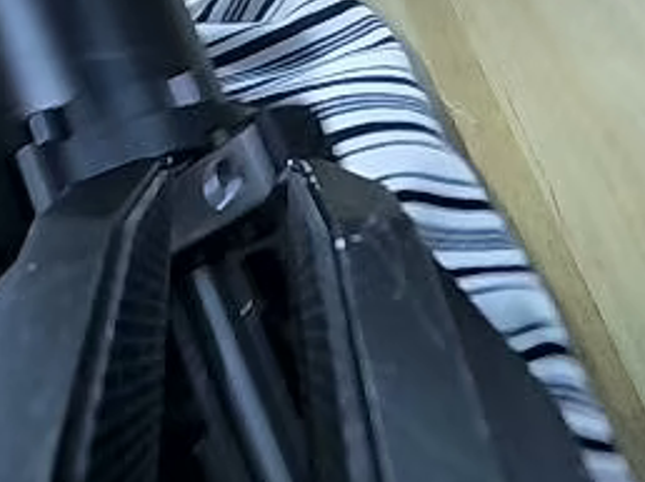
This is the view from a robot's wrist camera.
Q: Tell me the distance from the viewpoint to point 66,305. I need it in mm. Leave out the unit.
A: 64
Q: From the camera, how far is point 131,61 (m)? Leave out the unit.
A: 0.137
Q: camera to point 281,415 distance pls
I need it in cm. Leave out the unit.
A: 12.4
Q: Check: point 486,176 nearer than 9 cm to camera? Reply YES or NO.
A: NO
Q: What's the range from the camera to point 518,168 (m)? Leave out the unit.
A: 0.182
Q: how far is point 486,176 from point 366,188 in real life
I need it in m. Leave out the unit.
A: 0.107
